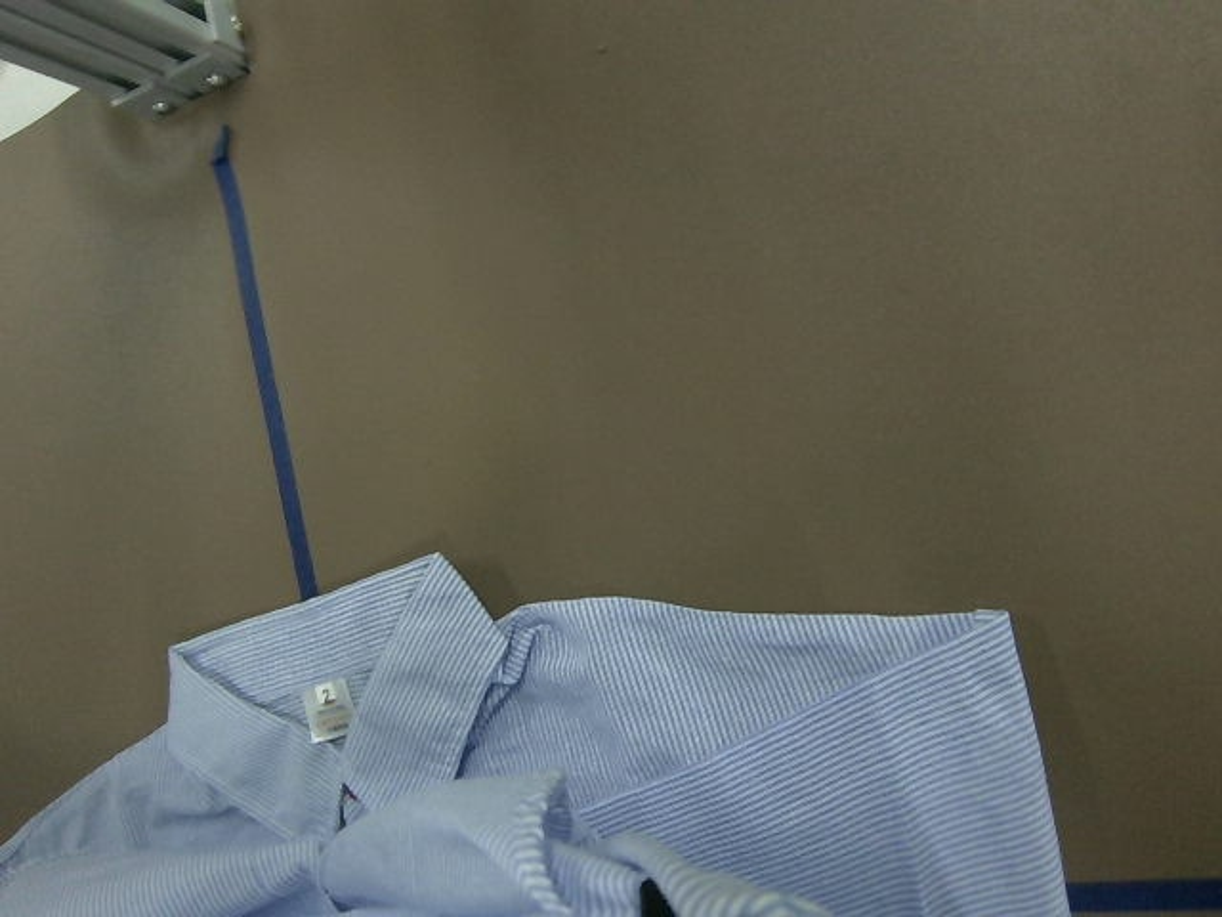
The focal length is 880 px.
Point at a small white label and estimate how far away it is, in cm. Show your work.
Position in the image: (329, 705)
Edges: (323, 683), (336, 737)
Apparent size = √((336 − 323)² + (737 − 683)²) = 56 px
Real size ≈ 2.4 cm
Depth = focal length × real size / apparent size = 880 × 2.4 / 56 = 37.7 cm
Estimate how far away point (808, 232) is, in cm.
30.8
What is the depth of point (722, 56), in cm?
31.7
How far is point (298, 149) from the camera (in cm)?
38.5
